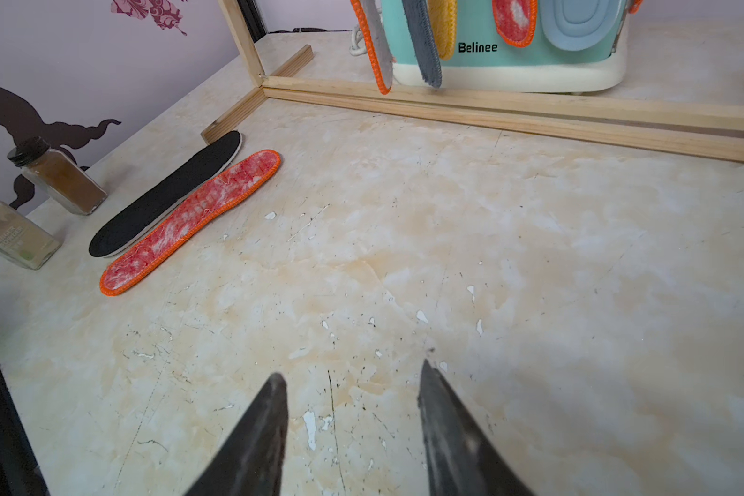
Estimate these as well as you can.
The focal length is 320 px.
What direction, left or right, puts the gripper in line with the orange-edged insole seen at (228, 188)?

Left

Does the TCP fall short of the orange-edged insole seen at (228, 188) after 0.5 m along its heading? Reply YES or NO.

NO

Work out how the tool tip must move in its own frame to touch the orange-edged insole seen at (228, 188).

Left: 0.161 m, then down: 0.070 m, then forward: 0.304 m

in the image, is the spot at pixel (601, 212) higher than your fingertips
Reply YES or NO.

YES

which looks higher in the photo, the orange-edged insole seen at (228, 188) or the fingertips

The orange-edged insole seen at (228, 188)

